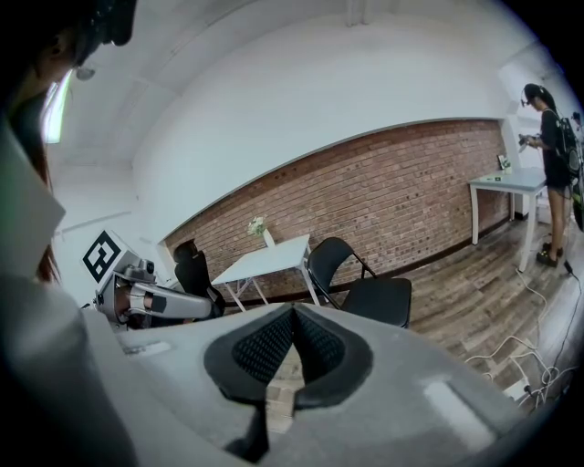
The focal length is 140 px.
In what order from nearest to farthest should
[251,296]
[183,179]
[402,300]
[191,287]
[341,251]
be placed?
[402,300] → [341,251] → [191,287] → [183,179] → [251,296]

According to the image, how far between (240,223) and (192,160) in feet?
2.948

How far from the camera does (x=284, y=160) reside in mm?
1063

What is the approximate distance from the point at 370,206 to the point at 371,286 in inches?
27.92

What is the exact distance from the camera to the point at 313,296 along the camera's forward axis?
37.99 inches

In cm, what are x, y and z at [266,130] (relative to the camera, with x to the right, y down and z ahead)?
(-23.7, -87.1, 100.9)

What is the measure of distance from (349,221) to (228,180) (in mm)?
1202

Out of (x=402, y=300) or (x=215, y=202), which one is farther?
(x=215, y=202)

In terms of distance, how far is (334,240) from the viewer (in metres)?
0.886

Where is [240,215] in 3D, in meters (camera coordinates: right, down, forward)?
(-0.584, -0.191, 1.429)

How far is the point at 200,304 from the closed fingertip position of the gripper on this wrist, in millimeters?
118

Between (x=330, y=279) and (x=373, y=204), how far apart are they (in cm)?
83.9

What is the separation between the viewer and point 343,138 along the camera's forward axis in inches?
36.39

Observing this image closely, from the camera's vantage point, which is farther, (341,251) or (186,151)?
(186,151)

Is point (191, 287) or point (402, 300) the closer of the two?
point (402, 300)

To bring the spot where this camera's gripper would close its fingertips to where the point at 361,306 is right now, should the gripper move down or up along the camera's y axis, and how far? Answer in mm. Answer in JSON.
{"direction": "down", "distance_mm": 363}

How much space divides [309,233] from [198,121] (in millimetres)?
1702

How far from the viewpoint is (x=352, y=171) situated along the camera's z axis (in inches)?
43.40

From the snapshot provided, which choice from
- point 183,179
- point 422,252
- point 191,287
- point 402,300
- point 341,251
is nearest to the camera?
point 402,300

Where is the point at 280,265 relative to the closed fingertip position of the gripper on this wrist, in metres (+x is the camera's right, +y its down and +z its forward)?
(-0.080, 0.146, 0.730)

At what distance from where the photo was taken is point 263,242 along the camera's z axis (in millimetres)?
1462

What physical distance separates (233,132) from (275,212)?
86.3 centimetres

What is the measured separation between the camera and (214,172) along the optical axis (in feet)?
3.939

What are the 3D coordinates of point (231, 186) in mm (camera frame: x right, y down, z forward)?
(-601, -445, 1212)

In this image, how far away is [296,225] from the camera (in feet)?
4.392

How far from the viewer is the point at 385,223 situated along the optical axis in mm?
1160

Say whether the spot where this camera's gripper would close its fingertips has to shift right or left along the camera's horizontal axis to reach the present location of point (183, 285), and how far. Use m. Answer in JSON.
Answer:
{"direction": "left", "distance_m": 0.936}
